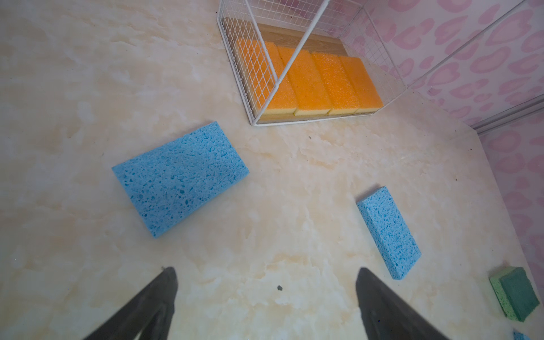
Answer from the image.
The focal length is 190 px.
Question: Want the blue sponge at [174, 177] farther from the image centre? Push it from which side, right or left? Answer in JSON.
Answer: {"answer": "right"}

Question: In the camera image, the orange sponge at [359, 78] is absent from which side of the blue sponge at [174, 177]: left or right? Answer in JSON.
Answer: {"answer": "left"}

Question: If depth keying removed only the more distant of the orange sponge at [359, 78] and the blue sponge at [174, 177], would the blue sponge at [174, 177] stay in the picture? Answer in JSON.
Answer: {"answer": "yes"}

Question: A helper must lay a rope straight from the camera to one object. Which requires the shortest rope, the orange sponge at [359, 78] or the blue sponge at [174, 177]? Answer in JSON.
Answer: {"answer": "the blue sponge"}

